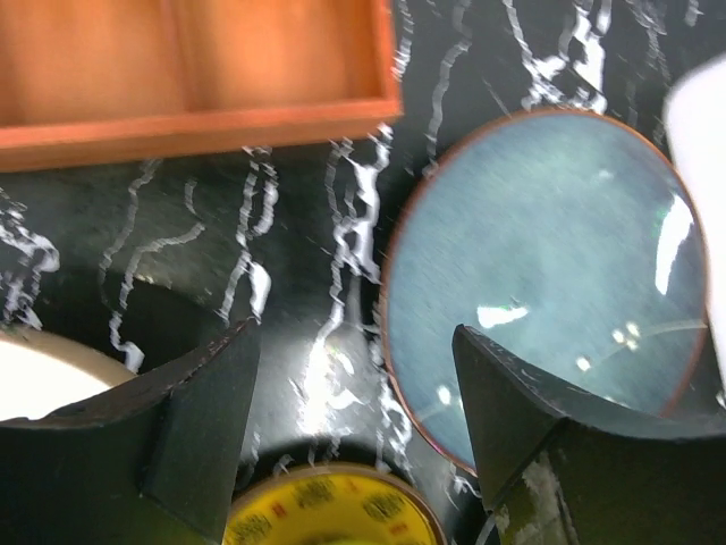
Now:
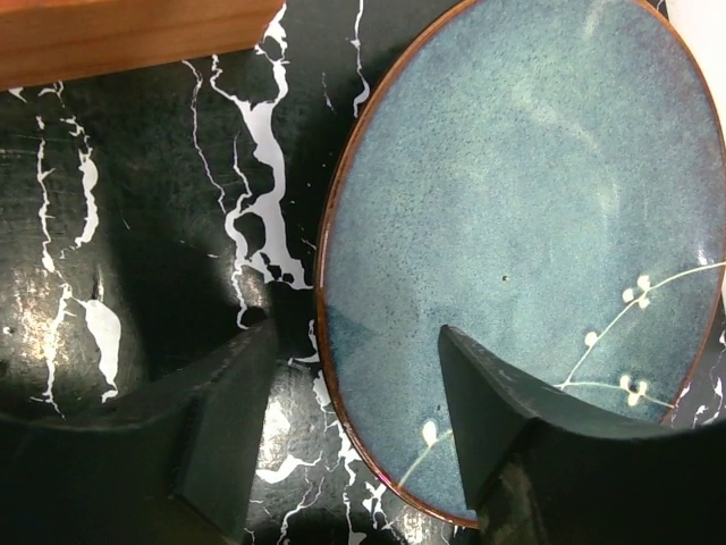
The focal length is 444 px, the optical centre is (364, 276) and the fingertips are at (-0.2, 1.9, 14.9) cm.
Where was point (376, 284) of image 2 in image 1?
[423, 285]
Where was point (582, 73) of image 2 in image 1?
[586, 171]
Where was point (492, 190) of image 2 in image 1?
[511, 239]
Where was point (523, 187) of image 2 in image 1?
[535, 242]
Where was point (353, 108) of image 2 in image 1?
[424, 176]
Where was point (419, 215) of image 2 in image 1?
[456, 247]
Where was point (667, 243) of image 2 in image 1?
[653, 302]
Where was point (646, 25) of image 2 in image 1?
[635, 145]
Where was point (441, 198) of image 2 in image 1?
[473, 238]
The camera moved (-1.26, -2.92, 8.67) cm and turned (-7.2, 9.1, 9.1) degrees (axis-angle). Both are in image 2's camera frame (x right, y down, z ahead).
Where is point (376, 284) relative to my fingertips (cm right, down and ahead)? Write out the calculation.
In image 1: (423, 285)
Lens distortion: small
Corrected for the turn = (423, 285) rotated by (7.2, -9.1, -9.1) degrees = (349, 225)
Disparity in y = 225 - 284 = -59 px
Pixels from centre = 225 - 276 = -51 px
Depth = (focal length * move down - pixels from centre * move ahead) / disparity = (444 * (-2.92) - (-51) * 8.67) / (-59) = (-1296.48 - (-442.17)) / (-59) = -854.31 / (-59) = 14.5 cm
Right of the camera = (x - centre x) * depth / focal length = (376 - 364) * 14.5 / 444 = 0.4 cm
Down from the camera = (y - centre y) * depth / focal length = (284 - 276) * 14.5 / 444 = 0.3 cm
From the fingertips = (right, down, depth) - fingertips = (0.4, 0.3, 14.5) - (-0.2, 1.9, 14.9) = (0.6, -1.6, -0.4) cm
Between the fingers? maybe
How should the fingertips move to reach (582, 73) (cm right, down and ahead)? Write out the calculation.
In image 1: (586, 171)
Lens distortion: small
Corrected for the turn = (586, 171) rotated by (7.2, -9.1, -9.1) degrees = (488, 90)
Disparity in x = 488 - 582 = -94 px
Pixels from centre = 488 - 364 = 124 px
Depth = (focal length * move right - pixels from centre * move ahead) / disparity = (444 * (-1.26) - 124 * 8.67) / (-94) = (-559.44 - 1075.08) / (-94) = -1634.52 / (-94) = 17.4 cm
Right of the camera ~ 8.7 cm
Down from the camera ~ -8.1 cm
From the fingertips = (right, down, depth) - fingertips = (8.7, -8.1, 17.4) - (-0.2, 1.9, 14.9) = (8.9, -10.0, 2.5) cm
Between the fingers? no
